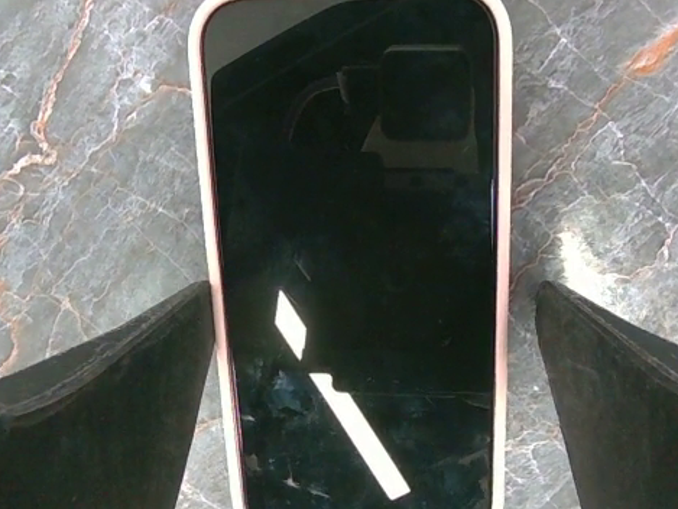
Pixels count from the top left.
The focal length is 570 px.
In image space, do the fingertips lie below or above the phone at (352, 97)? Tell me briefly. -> The fingertips appear below the phone at (352, 97) in the frame.
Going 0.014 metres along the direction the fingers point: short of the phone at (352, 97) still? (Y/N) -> Y
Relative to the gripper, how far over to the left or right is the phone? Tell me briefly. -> From here, 0.005 metres left.
